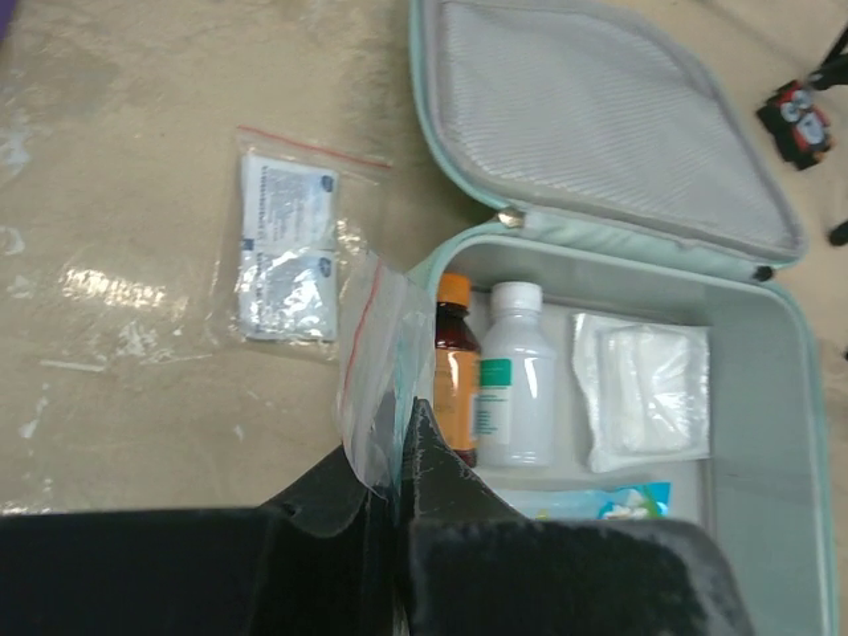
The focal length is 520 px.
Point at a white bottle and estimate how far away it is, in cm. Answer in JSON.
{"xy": [520, 358], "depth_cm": 27.1}
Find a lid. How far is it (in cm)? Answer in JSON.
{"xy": [561, 106], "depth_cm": 29.6}
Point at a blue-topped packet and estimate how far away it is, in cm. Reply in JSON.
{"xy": [643, 500], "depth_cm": 32.1}
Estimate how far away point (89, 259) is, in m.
0.25
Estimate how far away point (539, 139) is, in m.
0.27
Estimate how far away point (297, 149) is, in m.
0.29
